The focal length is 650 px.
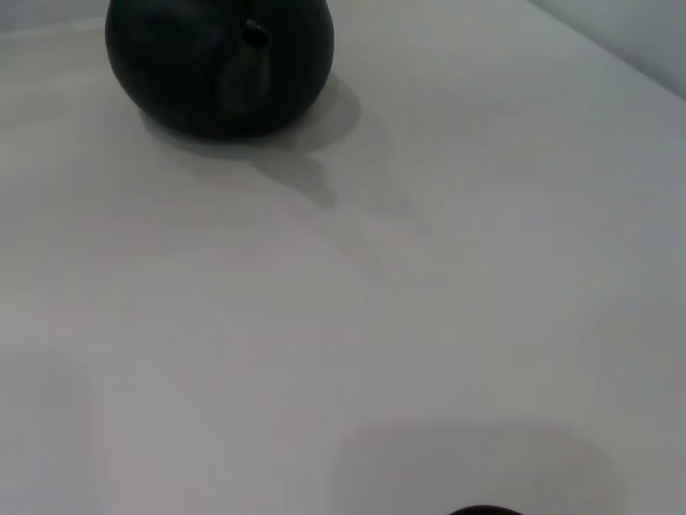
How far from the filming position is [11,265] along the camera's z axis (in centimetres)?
30.7

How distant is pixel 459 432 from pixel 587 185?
193 millimetres

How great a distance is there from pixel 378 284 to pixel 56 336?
5.62 inches

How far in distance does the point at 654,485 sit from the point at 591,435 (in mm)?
27

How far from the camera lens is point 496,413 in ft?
0.84

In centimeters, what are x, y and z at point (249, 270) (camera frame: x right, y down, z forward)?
(-4.9, 0.6, 31.1)

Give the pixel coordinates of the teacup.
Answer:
(482, 510)

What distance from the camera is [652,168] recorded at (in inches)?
15.42

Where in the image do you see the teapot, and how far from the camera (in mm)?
(220, 64), 332 mm

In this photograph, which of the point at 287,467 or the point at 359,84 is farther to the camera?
the point at 359,84

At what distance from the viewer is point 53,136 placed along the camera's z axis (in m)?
0.39

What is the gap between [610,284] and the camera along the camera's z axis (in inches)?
12.37

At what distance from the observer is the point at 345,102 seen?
17.18 inches

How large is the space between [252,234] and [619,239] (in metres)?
0.19

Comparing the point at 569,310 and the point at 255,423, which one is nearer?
the point at 255,423

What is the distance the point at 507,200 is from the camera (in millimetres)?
362

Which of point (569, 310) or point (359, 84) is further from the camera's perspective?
point (359, 84)

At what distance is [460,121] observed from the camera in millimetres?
423

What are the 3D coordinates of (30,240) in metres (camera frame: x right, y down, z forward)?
(-0.156, -0.009, 0.321)
